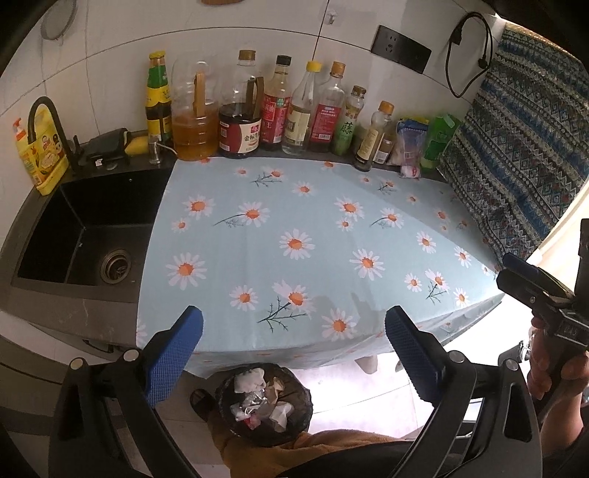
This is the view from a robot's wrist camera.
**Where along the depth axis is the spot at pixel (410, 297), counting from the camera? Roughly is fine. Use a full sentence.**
From the viewpoint of this photo, the spot at pixel (410, 297) is 14 inches away.

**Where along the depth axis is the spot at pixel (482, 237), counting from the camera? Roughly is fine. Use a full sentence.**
From the viewpoint of this photo, the spot at pixel (482, 237) is 21 inches away.

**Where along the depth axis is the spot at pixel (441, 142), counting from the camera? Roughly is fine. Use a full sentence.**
From the viewpoint of this photo, the spot at pixel (441, 142) is 23 inches away.

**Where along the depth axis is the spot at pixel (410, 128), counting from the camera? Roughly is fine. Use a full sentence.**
From the viewpoint of this photo, the spot at pixel (410, 128) is 21 inches away.

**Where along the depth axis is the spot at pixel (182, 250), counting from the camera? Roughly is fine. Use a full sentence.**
From the viewpoint of this photo, the spot at pixel (182, 250) is 13 inches away.

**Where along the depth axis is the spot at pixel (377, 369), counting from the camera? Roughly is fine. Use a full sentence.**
From the viewpoint of this photo, the spot at pixel (377, 369) is 43 inches away.

